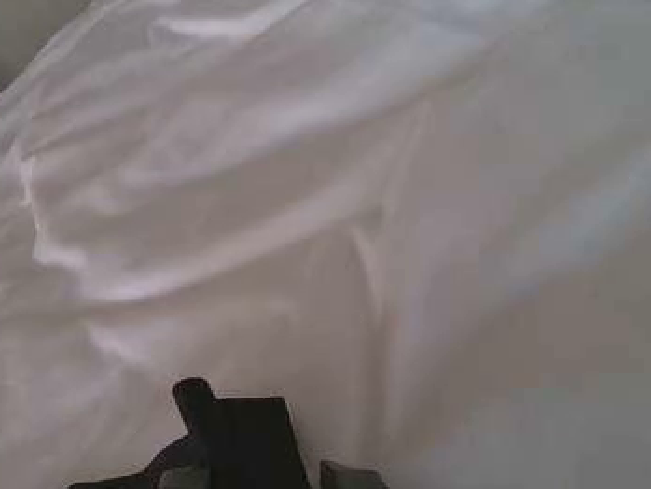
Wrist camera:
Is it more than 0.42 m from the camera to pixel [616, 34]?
no
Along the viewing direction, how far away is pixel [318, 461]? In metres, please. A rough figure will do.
about 0.22 m
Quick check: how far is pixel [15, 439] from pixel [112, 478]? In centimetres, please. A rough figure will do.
about 13 cm
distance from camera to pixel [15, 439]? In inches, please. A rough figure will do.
about 15 in
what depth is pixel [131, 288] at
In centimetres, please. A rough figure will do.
about 41 cm
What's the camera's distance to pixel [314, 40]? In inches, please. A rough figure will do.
about 17 in
